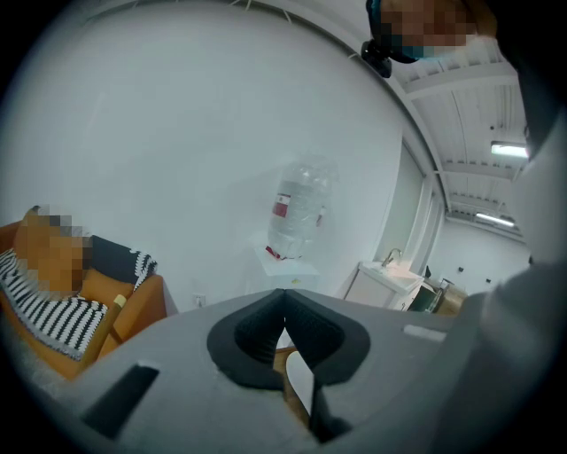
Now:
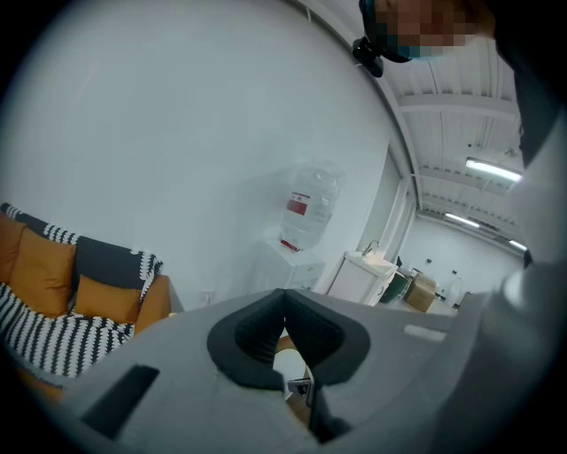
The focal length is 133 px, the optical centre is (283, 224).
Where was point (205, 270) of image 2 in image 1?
[194, 273]
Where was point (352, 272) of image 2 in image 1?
[367, 286]
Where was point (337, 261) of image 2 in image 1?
[350, 273]
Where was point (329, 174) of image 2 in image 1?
[315, 169]
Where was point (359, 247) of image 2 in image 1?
[377, 257]
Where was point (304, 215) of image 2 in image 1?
[285, 218]
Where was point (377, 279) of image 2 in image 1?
[395, 295]
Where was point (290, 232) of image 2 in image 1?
[273, 238]
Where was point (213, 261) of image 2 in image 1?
[201, 265]
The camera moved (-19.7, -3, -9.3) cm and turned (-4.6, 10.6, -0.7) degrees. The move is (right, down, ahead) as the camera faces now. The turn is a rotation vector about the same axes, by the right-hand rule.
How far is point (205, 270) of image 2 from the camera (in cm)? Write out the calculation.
Same point in image 1: (194, 273)
Lens distortion: too large to triangulate
Estimated depth ≈ 69.8 cm
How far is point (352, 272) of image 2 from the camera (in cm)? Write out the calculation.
Same point in image 1: (367, 286)
Lens distortion: too large to triangulate
Estimated depth ≈ 133.7 cm
